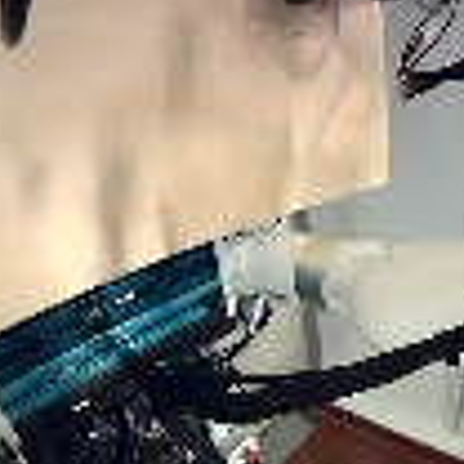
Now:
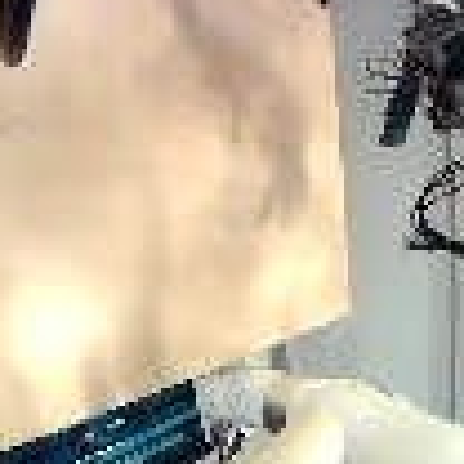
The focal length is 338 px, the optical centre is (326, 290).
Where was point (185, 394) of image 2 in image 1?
[206, 261]
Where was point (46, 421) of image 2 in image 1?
[40, 295]
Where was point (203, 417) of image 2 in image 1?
[226, 288]
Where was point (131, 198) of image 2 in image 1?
[139, 23]
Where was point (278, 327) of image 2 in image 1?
[312, 189]
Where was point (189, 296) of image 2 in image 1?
[210, 141]
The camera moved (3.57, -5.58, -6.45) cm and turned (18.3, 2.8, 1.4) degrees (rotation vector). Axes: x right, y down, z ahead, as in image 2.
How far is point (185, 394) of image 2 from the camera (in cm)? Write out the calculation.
Match in image 1: (206, 261)
Lens distortion: too large to triangulate
Estimated depth: about 48.5 cm
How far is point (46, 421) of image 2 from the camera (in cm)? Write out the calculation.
Match in image 1: (40, 295)
Lens distortion: too large to triangulate
Estimated depth: about 28.1 cm
